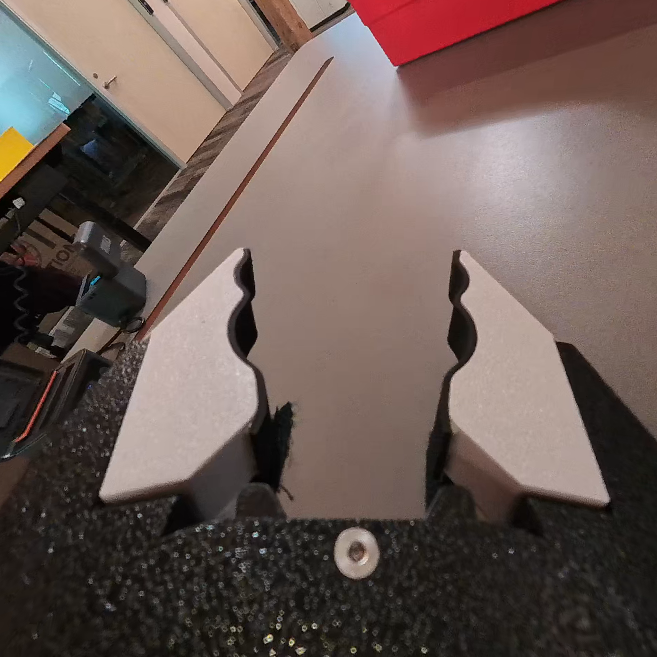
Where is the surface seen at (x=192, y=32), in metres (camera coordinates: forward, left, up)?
(3.776, 1.409, 3.121)

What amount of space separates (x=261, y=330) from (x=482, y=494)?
22.2cm

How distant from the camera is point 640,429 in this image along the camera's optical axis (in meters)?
0.069

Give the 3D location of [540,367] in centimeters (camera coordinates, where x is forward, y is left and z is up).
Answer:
(8.1, -4.7, -0.8)

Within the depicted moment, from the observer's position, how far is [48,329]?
3.227 metres

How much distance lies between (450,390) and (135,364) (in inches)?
2.65

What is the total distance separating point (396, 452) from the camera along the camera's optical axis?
16.9cm

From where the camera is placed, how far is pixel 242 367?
85 mm

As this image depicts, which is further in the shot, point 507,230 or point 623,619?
point 507,230

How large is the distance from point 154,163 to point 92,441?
14.413 feet

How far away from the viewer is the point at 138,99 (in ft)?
11.600

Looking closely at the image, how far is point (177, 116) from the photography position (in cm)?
379.9

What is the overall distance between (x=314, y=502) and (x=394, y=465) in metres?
0.042

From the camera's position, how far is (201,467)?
0.067 meters

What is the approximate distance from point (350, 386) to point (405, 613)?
155mm

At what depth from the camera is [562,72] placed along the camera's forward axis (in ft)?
0.725

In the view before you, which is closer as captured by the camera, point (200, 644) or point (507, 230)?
point (200, 644)

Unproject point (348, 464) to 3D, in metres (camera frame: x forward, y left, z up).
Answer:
(0.180, -0.010, -0.060)

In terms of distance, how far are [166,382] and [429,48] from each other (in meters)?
0.405

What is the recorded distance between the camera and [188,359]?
0.288ft

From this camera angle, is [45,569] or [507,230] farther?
[507,230]
